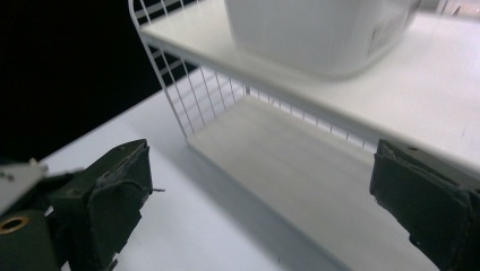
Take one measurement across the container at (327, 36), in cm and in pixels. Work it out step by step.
Actual size: about 11.6 cm
Edge pixels: (234, 38), (399, 38)
Apparent size = 399 - 234 = 165 px
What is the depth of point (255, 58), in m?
0.19
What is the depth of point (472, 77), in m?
0.14
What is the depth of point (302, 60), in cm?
15.9
